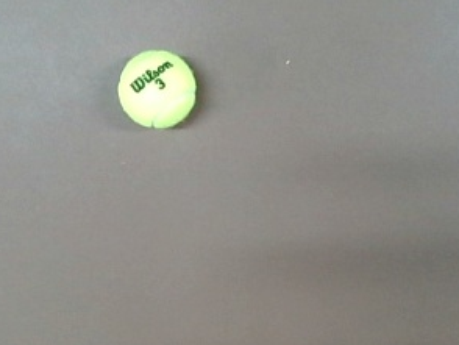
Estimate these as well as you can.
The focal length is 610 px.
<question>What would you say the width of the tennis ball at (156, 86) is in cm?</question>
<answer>About 6.6 cm</answer>
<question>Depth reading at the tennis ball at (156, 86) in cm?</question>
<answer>About 51.4 cm</answer>
